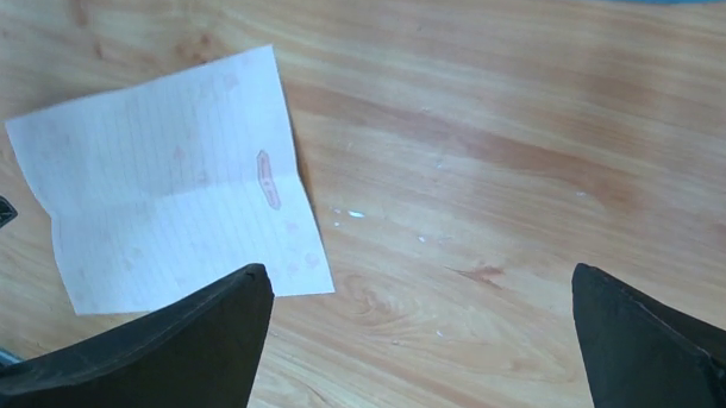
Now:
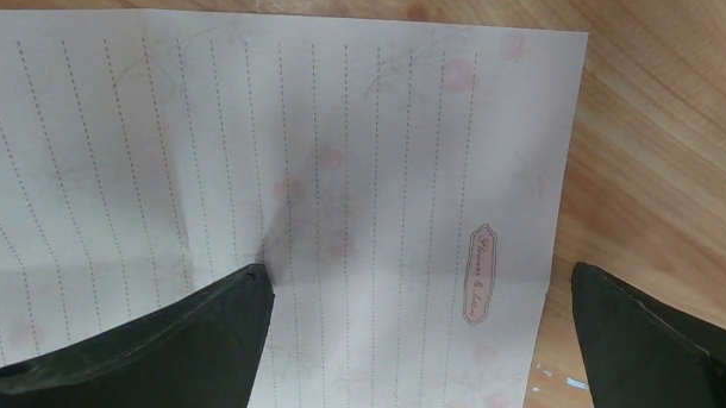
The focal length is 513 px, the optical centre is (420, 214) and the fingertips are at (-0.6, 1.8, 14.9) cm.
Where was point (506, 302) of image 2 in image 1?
[285, 190]
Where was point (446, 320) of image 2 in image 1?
[264, 210]
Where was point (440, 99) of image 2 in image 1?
[227, 93]
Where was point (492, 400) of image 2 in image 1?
[309, 258]
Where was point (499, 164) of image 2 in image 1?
[257, 115]
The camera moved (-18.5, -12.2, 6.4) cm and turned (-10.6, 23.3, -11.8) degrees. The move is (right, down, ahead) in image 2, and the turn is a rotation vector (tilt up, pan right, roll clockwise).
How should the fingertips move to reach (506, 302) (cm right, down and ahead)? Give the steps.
Match in image 1: (285, 190)
Lens distortion: small
Without the rotation = (285, 190) rotated by (10.6, -23.3, 11.8) degrees = (31, 15)
Disparity in x = 31 - 506 = -475 px
Pixels from centre = 31 - 420 = -389 px
Depth = (focal length * move right - pixels from centre * move ahead) / disparity = (513 * (-18.5) - (-389) * 6.4) / (-475) = (-9490.5 - (-2489.6)) / (-475) = -7000.9 / (-475) = 14.7 cm
Right of the camera = (x - centre x) * depth / focal length = (506 - 420) * 14.7 / 513 = 2.5 cm
Down from the camera = (y - centre y) * depth / focal length = (302 - 214) * 14.7 / 513 = 2.5 cm
From the fingertips = (right, down, depth) - fingertips = (2.5, 2.5, 14.7) - (-0.6, 1.8, 14.9) = (3.1, 0.7, -0.2) cm
Between the fingers? maybe
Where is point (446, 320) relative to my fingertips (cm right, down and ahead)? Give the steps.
Match in image 1: (264, 210)
Lens distortion: small
Without the rotation = (264, 210) rotated by (10.6, -23.3, 11.8) degrees = (-5, 32)
Disparity in x = -5 - 446 = -451 px
Pixels from centre = -5 - 420 = -425 px
Depth = (focal length * move right - pixels from centre * move ahead) / disparity = (513 * (-18.5) - (-425) * 6.4) / (-451) = (-9490.5 - (-2720)) / (-451) = -6770.5 / (-451) = 15.0 cm
Right of the camera = (x - centre x) * depth / focal length = (446 - 420) * 15.0 / 513 = 0.8 cm
Down from the camera = (y - centre y) * depth / focal length = (320 - 214) * 15.0 / 513 = 3.1 cm
From the fingertips = (right, down, depth) - fingertips = (0.8, 3.1, 15.0) - (-0.6, 1.8, 14.9) = (1.4, 1.3, 0.1) cm
Between the fingers? yes
